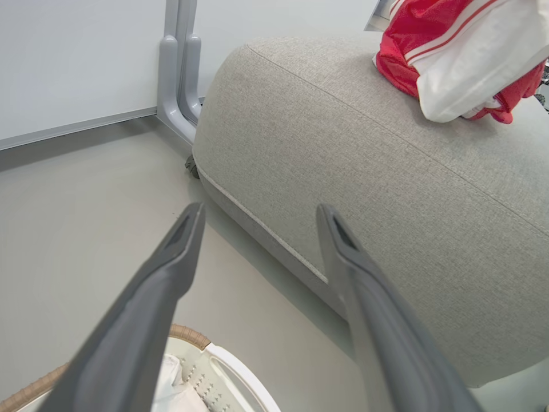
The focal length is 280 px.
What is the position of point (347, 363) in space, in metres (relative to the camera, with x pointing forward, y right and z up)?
(0.458, 0.117, -0.251)

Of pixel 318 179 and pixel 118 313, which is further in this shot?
pixel 318 179

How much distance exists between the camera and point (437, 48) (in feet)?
0.993

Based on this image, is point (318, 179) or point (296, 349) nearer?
point (318, 179)

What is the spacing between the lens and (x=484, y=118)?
348 millimetres

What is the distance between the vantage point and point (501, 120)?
33.2cm

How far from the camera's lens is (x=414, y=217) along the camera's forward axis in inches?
11.89

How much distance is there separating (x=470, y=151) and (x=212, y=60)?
60.0cm

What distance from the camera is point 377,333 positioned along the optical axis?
6.5 cm

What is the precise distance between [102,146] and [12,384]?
0.456 m

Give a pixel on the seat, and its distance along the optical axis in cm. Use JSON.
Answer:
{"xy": [400, 182], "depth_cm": 30.1}

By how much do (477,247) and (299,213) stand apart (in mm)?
192

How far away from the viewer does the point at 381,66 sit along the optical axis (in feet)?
1.155

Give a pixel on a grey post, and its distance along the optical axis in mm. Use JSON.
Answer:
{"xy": [168, 75], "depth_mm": 577}

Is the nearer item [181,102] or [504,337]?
[504,337]

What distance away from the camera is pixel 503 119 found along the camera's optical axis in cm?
32.9

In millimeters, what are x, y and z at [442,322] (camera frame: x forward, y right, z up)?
(325, 189, -130)

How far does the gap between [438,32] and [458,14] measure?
0.92 inches

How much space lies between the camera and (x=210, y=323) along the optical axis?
421 millimetres
